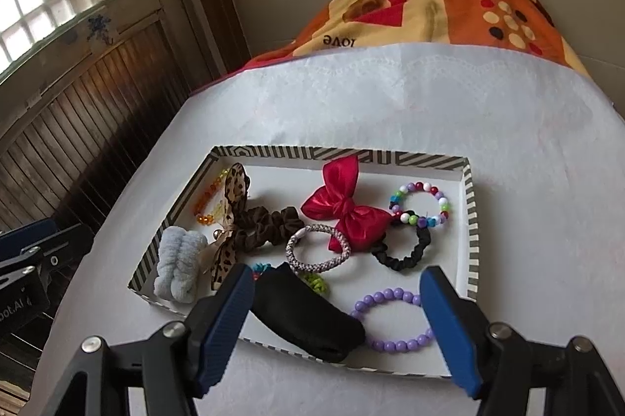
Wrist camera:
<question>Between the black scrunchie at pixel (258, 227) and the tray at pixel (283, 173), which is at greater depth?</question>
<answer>the tray</answer>
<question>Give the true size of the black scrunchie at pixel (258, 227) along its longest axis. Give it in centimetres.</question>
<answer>7.1 centimetres</answer>
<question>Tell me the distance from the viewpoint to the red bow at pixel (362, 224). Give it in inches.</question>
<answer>11.3 inches</answer>
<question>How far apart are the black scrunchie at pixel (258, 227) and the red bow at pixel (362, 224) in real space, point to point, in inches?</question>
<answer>4.2 inches</answer>
